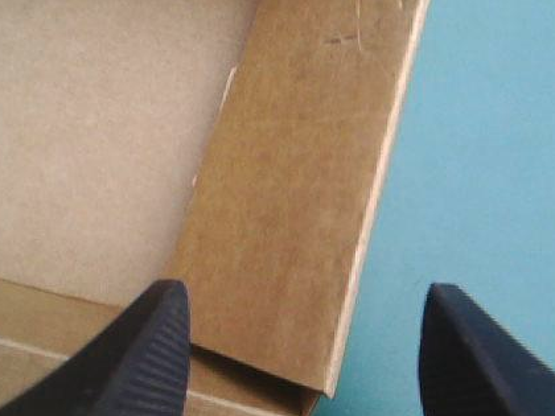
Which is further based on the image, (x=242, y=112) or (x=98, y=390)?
(x=242, y=112)

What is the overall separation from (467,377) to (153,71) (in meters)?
0.257

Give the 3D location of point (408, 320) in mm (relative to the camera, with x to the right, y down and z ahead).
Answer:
(60, 51, 301)

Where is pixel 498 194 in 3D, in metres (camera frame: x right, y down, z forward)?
(0.106, -0.006, 0.310)

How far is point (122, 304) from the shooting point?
0.987 ft

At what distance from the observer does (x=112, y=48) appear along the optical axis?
320mm

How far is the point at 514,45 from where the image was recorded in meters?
0.322

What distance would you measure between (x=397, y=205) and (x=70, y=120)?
161 millimetres

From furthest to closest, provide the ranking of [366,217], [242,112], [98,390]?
[242,112], [366,217], [98,390]

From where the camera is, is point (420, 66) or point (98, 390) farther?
point (420, 66)

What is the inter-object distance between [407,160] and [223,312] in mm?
125

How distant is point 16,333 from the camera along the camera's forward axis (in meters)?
0.207

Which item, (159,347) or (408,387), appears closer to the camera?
(159,347)

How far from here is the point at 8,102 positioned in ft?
1.034

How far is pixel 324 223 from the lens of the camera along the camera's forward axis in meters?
0.214

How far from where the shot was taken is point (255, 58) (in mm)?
285

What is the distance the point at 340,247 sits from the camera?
8.06 inches

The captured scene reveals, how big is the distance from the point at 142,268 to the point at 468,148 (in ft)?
0.540

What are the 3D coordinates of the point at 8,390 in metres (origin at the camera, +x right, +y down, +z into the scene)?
(-0.077, 0.052, 0.197)

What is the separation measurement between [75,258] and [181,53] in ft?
0.361

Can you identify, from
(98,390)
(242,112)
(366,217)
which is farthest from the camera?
(242,112)

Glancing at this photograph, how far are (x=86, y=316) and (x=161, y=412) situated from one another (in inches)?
6.57

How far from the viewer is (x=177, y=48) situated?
32.1 cm
